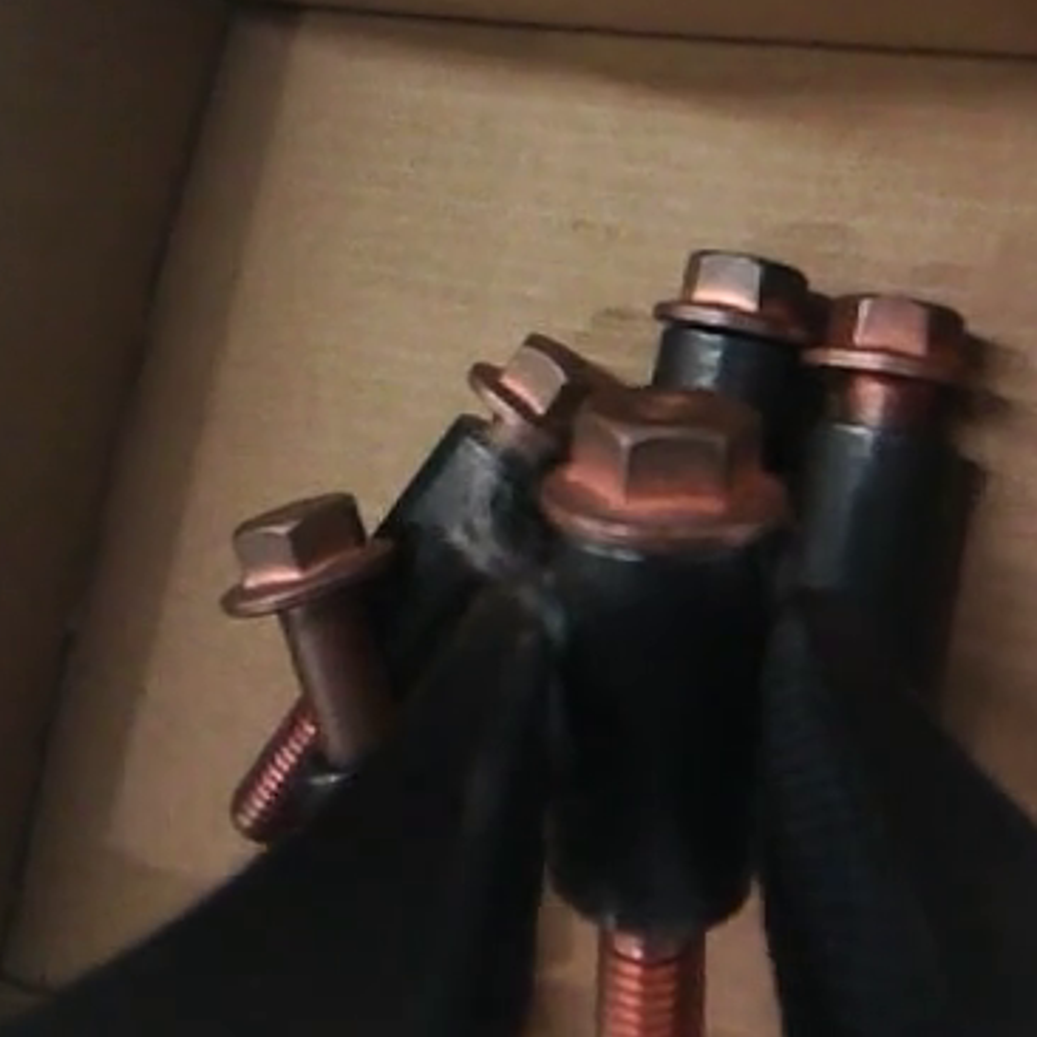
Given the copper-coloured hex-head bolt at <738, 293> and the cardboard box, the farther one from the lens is the cardboard box.
